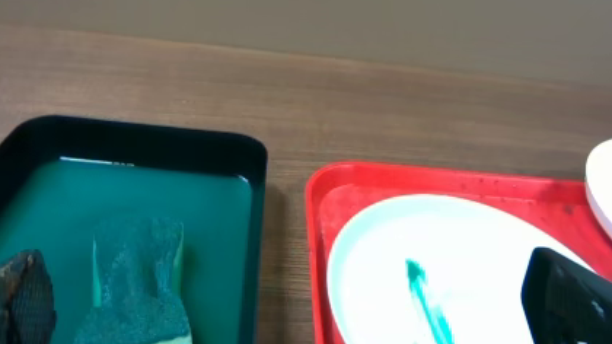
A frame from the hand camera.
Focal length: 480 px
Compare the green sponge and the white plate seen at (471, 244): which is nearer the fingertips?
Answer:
Pretty sure it's the green sponge.
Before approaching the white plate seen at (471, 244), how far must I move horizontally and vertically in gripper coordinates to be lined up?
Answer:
Move the gripper 5.2 inches right and 6.5 inches down.
